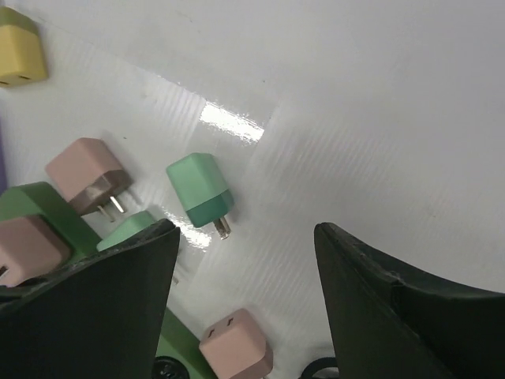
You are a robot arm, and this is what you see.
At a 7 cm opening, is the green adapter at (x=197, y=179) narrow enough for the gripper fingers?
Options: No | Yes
Yes
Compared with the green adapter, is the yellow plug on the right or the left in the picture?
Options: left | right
left
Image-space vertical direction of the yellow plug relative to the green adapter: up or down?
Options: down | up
up
